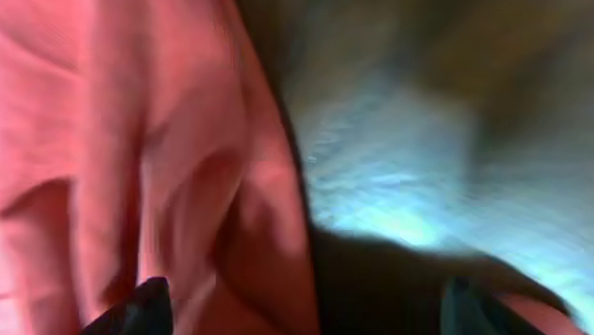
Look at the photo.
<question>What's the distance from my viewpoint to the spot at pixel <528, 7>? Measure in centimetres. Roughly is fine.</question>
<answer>That's 9 centimetres.</answer>
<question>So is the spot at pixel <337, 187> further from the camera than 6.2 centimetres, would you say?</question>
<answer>Yes.</answer>
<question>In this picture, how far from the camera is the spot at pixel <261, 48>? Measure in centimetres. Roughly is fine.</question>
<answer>It's about 11 centimetres away.</answer>
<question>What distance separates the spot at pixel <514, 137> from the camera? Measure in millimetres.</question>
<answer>About 102 millimetres from the camera.</answer>
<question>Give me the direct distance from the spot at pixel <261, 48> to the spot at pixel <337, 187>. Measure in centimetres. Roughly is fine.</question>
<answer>The distance is about 4 centimetres.</answer>
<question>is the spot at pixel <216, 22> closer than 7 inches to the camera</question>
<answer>Yes.</answer>
